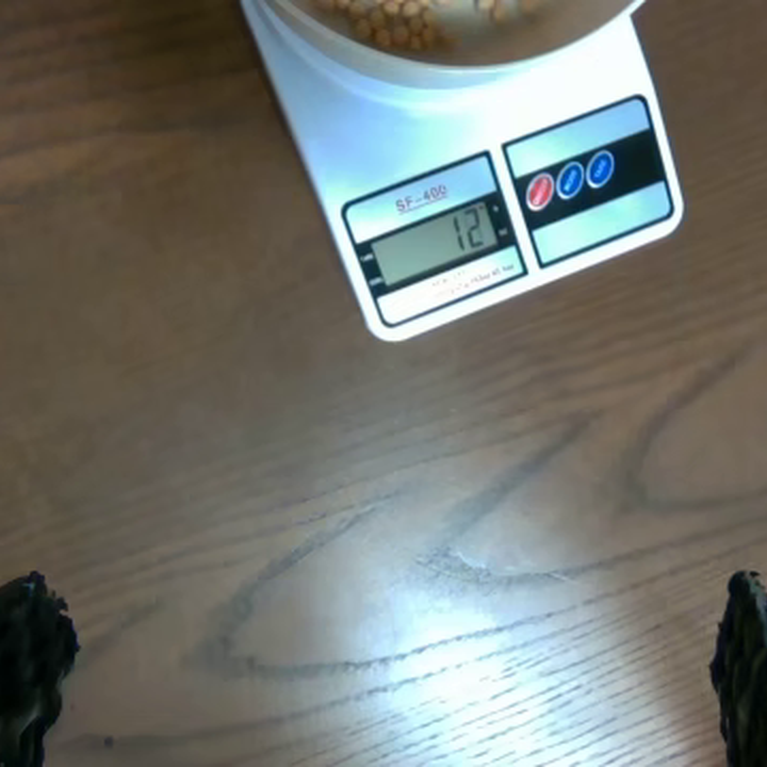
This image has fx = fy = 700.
For the arm to point straight at the scale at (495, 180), its up/down shift in the gripper's own frame is 2.1 cm up.
The side of the gripper that the scale is on is the right.
